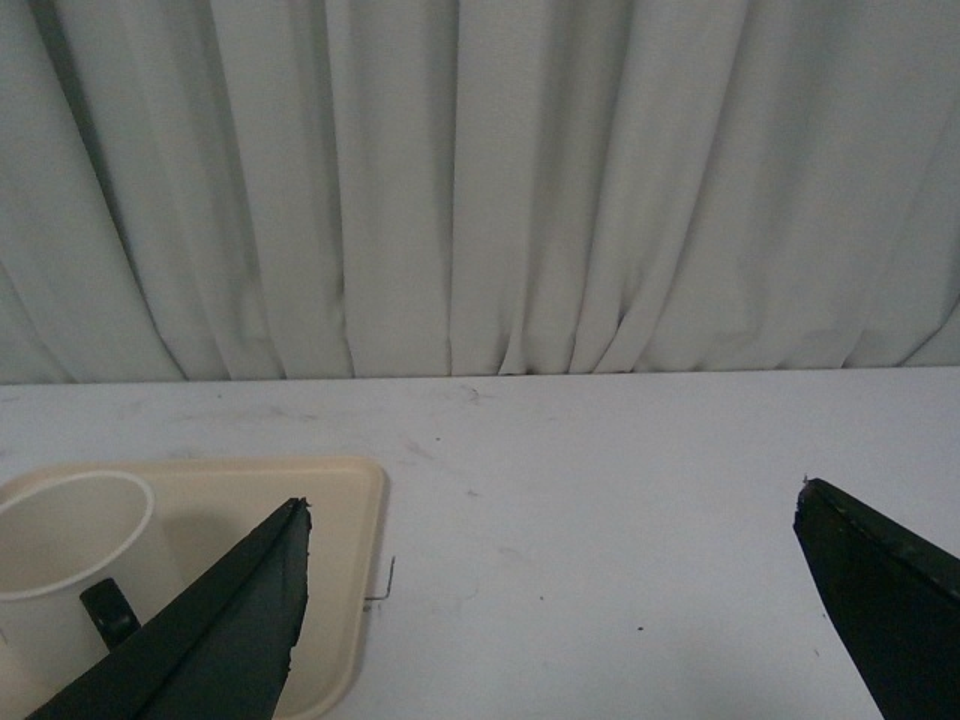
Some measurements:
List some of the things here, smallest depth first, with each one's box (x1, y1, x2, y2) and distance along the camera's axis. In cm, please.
beige tray: [0, 458, 386, 720]; 47.0 cm
white curtain: [0, 0, 960, 382]; 47.6 cm

